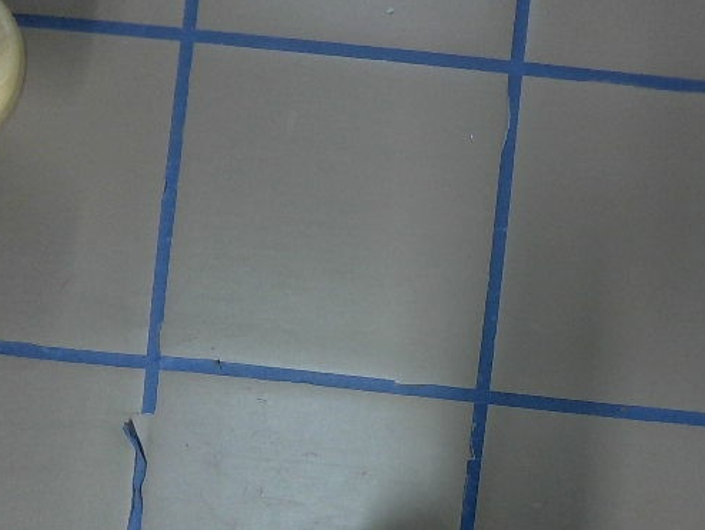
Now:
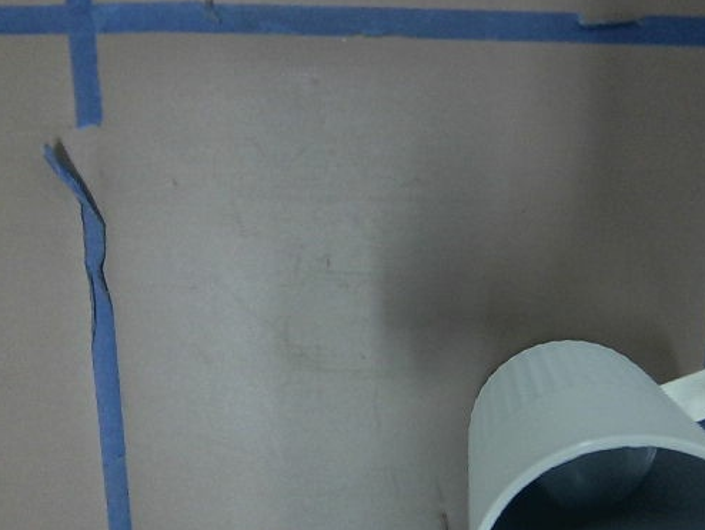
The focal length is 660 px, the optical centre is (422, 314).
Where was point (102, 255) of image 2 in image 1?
[142, 479]
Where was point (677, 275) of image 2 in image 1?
[442, 511]
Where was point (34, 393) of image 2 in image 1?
out of view
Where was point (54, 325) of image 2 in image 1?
[108, 515]
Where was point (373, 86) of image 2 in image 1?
[292, 406]
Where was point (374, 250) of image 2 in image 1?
[286, 487]
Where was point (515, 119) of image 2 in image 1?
[362, 427]
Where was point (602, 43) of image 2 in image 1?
[405, 395]
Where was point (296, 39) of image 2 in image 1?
[257, 381]
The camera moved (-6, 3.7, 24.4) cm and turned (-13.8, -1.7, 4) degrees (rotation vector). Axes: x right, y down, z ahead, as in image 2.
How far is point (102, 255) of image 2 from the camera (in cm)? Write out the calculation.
In image 1: (142, 479)
Lens distortion: small
Corrected for the turn = (142, 479) rotated by (13.8, 1.7, -4) degrees = (180, 333)
Disparity in x = 180 - 102 = 78 px
Pixels from centre = 180 - 422 = -242 px
Depth = (focal length · move right - pixels from centre · move ahead) / disparity = (660 · (-6) - (-242) · 24.4) / 78 = (-3960 - (-5904.8)) / 78 = 1944.8 / 78 = 24.9 cm
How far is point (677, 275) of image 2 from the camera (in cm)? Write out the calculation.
In image 1: (442, 511)
Lens distortion: small
Corrected for the turn = (442, 511) rotated by (13.8, 1.7, -4) degrees = (468, 344)
Disparity in x = 468 - 677 = -209 px
Pixels from centre = 468 - 422 = 46 px
Depth = (focal length · move right - pixels from centre · move ahead) / disparity = (660 · (-6) - 46 · 24.4) / (-209) = (-3960 - 1122.4) / (-209) = -5082.4 / (-209) = 24.3 cm
